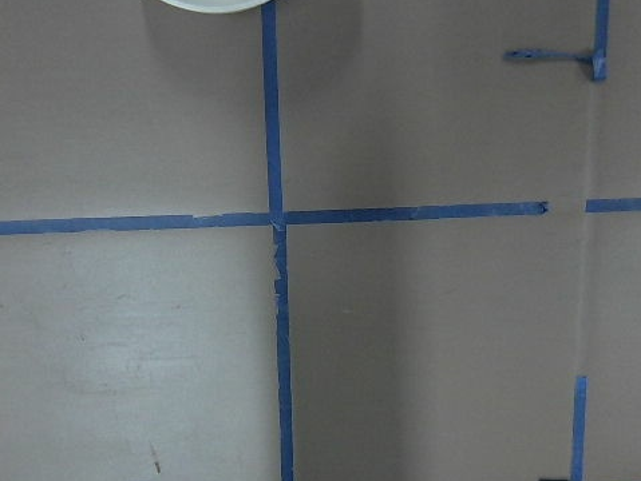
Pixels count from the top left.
Pixel <349, 39> — depth, in cm?
Answer:
~44.9cm
distance from camera to pixel <503, 466>, in cm?
Answer:
~51.5cm
For this image, is pixel <38, 385> less than 83cm away from the camera? True or false?
Answer:
true
